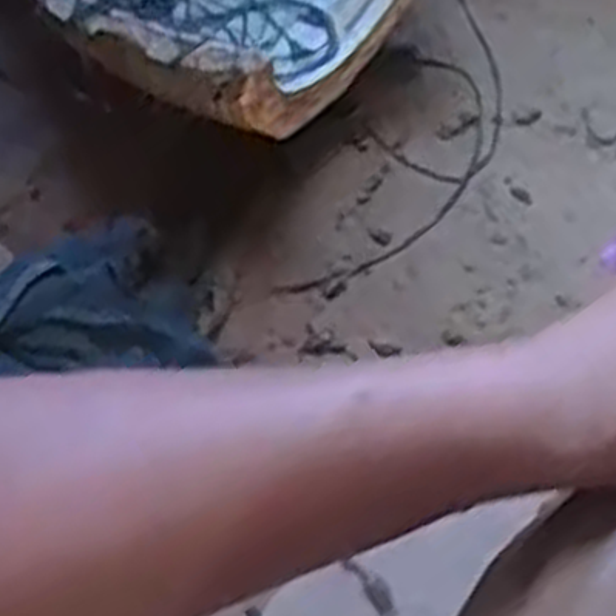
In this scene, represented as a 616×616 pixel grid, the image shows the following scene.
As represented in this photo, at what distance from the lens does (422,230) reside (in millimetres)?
1013

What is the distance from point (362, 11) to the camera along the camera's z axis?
3.319ft

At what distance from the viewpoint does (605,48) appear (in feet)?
3.756

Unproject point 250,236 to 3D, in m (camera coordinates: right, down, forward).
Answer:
(-0.048, -0.058, 0.997)

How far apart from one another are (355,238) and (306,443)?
666 millimetres

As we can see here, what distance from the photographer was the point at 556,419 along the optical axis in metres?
0.345

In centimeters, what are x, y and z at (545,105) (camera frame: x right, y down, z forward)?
(20.4, -17.5, 110.2)

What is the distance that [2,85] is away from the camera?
1000 mm

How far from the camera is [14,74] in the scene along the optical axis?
3.271 ft

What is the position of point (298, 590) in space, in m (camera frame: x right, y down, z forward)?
(-0.005, 0.139, 0.589)

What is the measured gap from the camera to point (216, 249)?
3.264ft

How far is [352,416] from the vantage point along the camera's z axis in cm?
34.7

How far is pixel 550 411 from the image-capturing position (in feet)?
1.132
